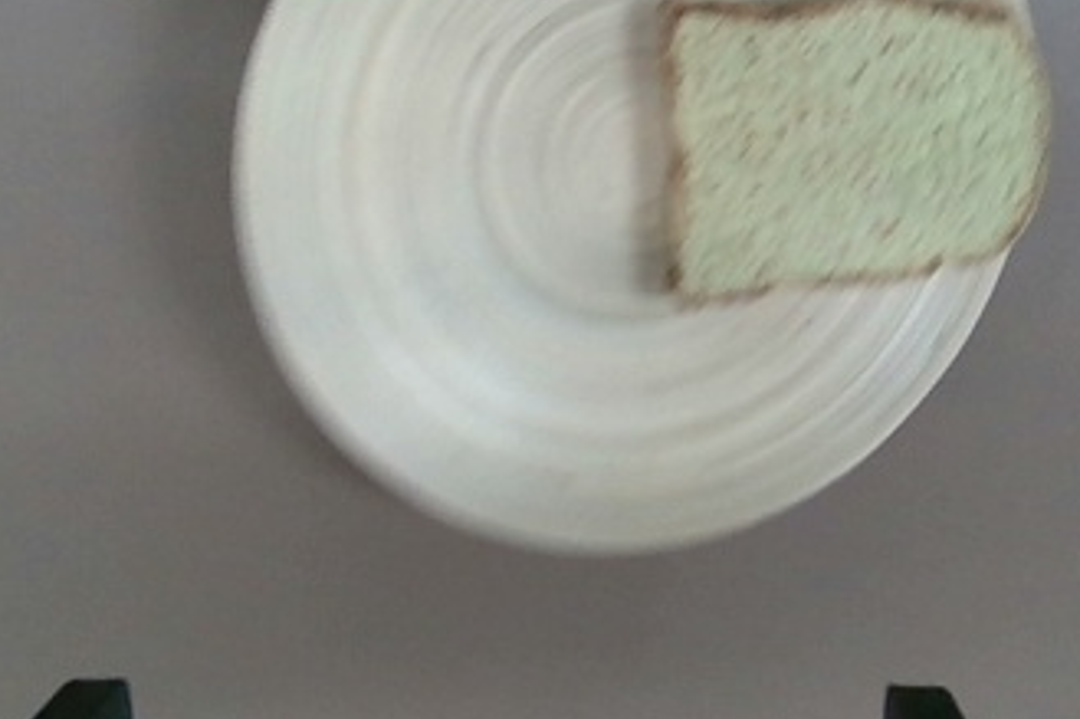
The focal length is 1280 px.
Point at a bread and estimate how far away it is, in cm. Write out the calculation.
Location: (858, 132)
Opposite edges: (674, 150), (1048, 132)
Apparent span = √((1048 − 674)² + (150 − 132)²) = 374 px
True span ≈ 14.2 cm
Distance from the camera = focal length × true span / apparent span = 1280 × 14.2 / 374 = 48.6 cm
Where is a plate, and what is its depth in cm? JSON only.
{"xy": [451, 126], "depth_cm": 46.2}
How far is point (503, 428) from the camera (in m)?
0.496
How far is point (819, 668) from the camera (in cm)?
60.1
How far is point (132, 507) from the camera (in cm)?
48.0
